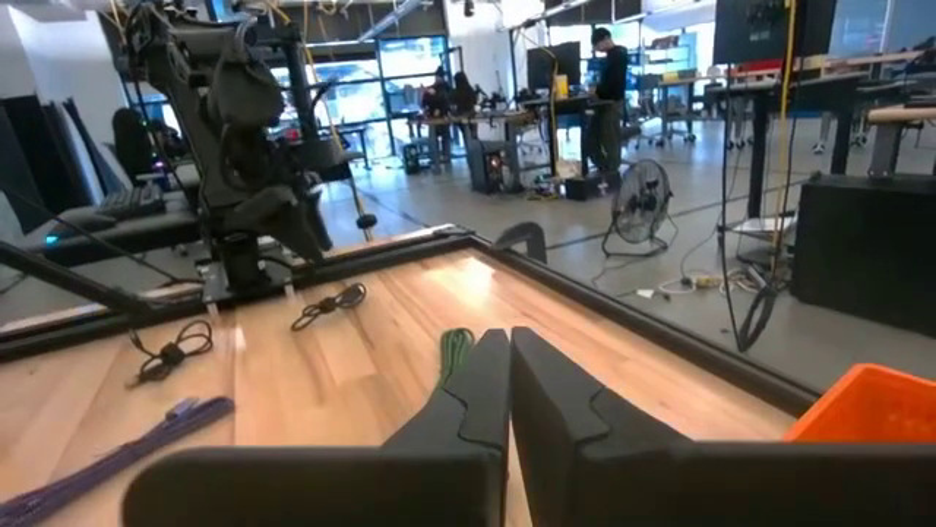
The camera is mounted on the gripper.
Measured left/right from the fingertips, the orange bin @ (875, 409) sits 23 centimeters to the right.
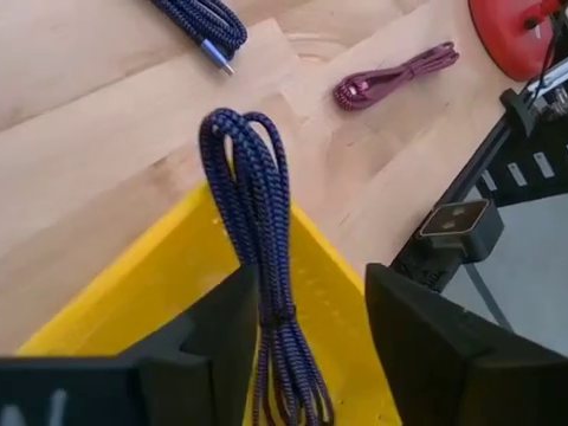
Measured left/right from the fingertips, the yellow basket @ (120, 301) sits 7 centimeters to the left.
